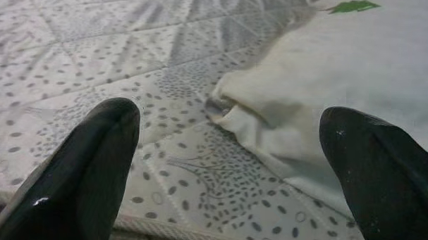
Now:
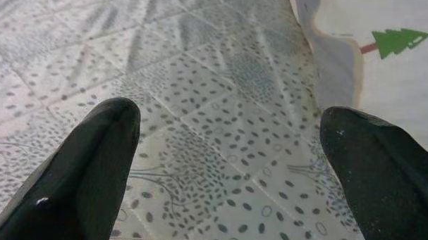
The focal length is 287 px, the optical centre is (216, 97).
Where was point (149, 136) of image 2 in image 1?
[188, 128]
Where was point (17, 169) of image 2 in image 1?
hidden
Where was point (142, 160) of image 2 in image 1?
[181, 150]
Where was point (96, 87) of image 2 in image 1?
[140, 75]
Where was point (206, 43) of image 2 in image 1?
[245, 47]
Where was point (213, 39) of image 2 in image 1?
[252, 44]
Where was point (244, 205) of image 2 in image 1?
[279, 207]
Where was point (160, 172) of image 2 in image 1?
[197, 163]
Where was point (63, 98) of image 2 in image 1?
[108, 81]
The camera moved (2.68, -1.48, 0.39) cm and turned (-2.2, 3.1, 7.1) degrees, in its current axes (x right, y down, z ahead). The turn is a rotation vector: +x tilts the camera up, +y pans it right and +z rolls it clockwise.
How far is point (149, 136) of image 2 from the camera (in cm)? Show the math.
Same point in image 1: (188, 128)
Lens distortion: small
Without the rotation = (188, 128) rotated by (2.2, -3.1, -7.1) degrees = (176, 121)
Parallax in x = 176 - 149 = 27 px
Pixels from centre = 176 - 216 = -40 px
Depth = (focal length * move right - pixels from centre * move ahead) / parallax = (287 * 2.68 - (-40) * 0.39) / 27 = (769.16 - (-15.6)) / 27 = 784.76 / 27 = 29.1 cm
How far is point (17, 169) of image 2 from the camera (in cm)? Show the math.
Same point in image 1: hidden, so can't triangulate
Depth ≈ 24.2 cm
